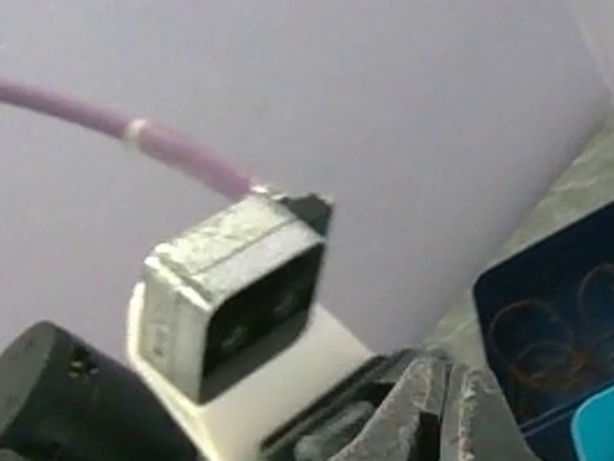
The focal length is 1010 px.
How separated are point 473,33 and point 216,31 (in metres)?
0.245

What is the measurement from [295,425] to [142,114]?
1.691 ft

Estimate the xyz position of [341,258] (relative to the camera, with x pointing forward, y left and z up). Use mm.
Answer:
(873, -32, -24)

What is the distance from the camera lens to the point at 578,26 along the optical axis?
0.961m

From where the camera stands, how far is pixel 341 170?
86.1 cm

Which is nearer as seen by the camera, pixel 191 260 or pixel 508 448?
pixel 508 448

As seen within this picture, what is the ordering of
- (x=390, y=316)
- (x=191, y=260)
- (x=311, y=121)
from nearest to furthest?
(x=191, y=260), (x=311, y=121), (x=390, y=316)

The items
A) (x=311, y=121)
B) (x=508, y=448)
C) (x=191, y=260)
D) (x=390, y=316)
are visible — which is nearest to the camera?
(x=508, y=448)

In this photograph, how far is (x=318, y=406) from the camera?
0.922 ft

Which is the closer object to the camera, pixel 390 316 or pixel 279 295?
pixel 279 295

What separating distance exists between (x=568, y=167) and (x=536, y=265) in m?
0.200

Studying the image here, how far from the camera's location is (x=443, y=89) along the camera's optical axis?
2.947 ft

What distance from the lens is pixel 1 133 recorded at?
2.398 ft

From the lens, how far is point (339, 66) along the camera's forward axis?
2.773 ft

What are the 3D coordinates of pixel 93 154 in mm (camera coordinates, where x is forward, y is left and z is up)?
(763, 148, 54)

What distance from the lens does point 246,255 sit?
25.5cm

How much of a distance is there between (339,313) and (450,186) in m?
0.157

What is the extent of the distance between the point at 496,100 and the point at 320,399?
2.265 ft

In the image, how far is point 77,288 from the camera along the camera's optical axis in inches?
30.38

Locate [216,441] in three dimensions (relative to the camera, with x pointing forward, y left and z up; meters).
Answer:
(0.270, 0.023, -0.055)

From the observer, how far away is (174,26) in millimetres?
776

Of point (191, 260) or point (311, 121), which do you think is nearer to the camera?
point (191, 260)

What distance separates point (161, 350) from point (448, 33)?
26.74 inches
